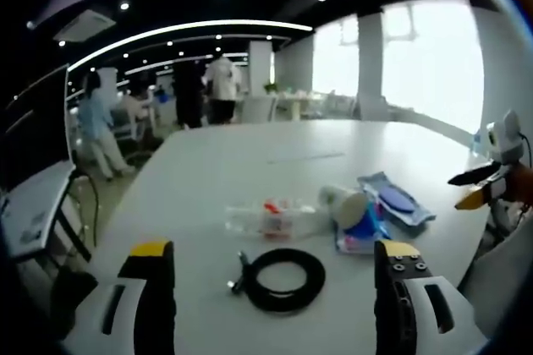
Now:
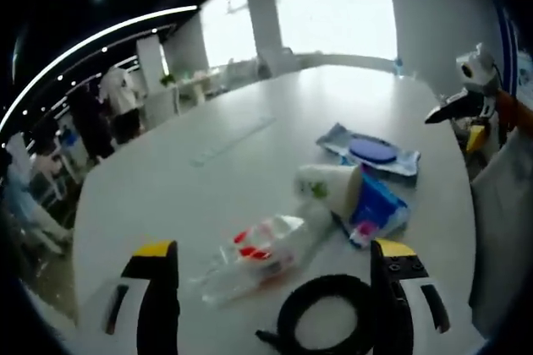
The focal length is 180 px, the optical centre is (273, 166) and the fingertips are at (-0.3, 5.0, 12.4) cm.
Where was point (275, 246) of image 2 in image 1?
[285, 211]
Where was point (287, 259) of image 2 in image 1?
[287, 223]
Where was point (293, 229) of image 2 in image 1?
[302, 210]
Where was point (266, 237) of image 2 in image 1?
[284, 205]
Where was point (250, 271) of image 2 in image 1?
[264, 218]
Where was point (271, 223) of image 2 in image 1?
[292, 201]
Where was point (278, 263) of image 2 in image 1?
[280, 222]
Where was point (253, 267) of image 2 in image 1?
[266, 215]
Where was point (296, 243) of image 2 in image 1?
[300, 220]
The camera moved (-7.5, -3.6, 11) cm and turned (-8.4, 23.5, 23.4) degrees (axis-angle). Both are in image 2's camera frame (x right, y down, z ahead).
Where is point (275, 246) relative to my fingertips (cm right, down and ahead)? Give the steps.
Same point in image 1: (285, 211)
Lens distortion: too large to triangulate
Depth ≈ 16.0 cm
Right of the camera ≈ 0.2 cm
Down from the camera ≈ 7.7 cm
From the fingertips = (right, down, depth) - fingertips = (0.2, 7.7, 16.0) - (-0.3, 5.0, 12.4) = (0.5, 2.7, 3.6) cm
Is that point where the fingertips would close? no
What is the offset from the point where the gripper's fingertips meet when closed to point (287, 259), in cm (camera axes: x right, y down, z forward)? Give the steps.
Same point in image 1: (287, 223)
Lens distortion: too large to triangulate
Depth ≈ 16.5 cm
Right of the camera ≈ 1.4 cm
Down from the camera ≈ 9.4 cm
From the fingertips = (right, down, depth) - fingertips = (1.4, 9.4, 16.5) - (-0.3, 5.0, 12.4) = (1.7, 4.4, 4.1) cm
Is that point where the fingertips would close? no
